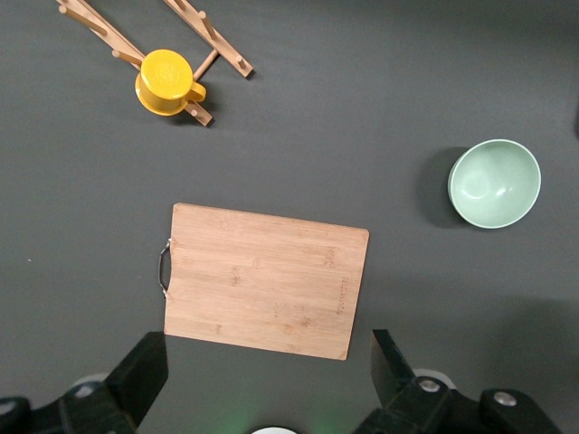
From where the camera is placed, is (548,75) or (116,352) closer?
(548,75)

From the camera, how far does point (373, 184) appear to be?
583mm

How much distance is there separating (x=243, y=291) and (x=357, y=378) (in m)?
0.265

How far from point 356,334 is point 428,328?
12.7cm

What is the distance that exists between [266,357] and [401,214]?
0.351 metres

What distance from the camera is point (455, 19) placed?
53.8 centimetres

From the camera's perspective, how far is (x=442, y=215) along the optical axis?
23.15 inches

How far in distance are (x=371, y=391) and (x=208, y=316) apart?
329mm

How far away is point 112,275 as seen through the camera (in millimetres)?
621

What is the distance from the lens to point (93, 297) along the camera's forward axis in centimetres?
62.9

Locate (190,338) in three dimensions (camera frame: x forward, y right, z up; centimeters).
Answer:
(63.6, -18.5, -21.5)

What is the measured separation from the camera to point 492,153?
1.811ft

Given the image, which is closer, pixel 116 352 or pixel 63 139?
pixel 63 139

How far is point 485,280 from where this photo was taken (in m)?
0.604

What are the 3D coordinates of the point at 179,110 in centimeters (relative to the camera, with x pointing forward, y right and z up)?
(52.4, -16.9, 16.5)

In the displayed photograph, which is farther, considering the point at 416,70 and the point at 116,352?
the point at 116,352

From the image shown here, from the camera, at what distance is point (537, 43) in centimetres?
54.0

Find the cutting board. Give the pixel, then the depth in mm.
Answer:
[262, 280], 605 mm
